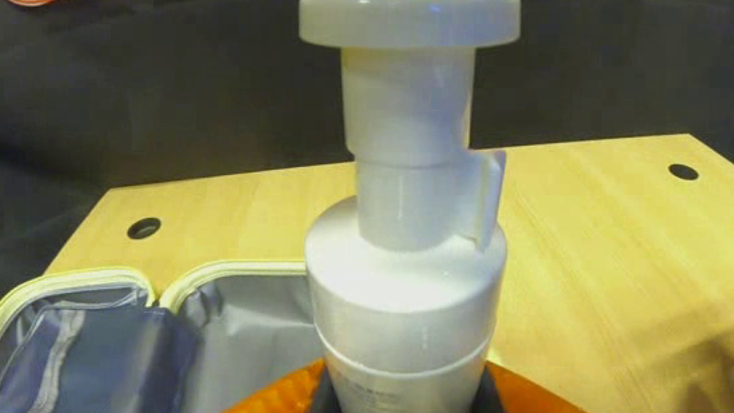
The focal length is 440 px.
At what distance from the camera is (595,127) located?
0.65 metres

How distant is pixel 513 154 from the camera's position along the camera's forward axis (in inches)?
26.14

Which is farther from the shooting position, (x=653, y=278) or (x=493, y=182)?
(x=653, y=278)

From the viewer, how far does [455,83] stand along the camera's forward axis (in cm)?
6.8

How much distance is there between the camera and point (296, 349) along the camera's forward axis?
0.39 metres

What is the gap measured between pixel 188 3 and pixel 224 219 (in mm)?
346

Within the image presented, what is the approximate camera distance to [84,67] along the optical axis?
0.51m

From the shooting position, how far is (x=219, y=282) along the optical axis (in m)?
0.41

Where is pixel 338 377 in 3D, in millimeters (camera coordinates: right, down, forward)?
(-9, 54, 111)

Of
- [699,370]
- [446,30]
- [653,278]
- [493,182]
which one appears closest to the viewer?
[446,30]

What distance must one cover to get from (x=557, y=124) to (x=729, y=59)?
420 millimetres

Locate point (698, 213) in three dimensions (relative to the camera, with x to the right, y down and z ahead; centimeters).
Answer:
(47.4, 1.6, 47.9)

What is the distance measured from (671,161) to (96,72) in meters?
0.95

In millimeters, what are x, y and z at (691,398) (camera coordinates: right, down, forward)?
(286, 204, 265)

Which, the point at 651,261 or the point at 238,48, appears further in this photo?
the point at 238,48

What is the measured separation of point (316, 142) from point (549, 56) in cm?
38.3

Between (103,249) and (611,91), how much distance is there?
2.811 ft

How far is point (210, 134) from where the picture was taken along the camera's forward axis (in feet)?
2.07

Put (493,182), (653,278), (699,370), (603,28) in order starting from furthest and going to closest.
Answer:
(603,28) > (653,278) > (699,370) > (493,182)

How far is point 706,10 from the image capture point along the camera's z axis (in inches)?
18.96

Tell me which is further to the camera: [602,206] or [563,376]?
[602,206]

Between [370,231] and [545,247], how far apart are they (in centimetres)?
43.8

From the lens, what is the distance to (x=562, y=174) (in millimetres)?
600
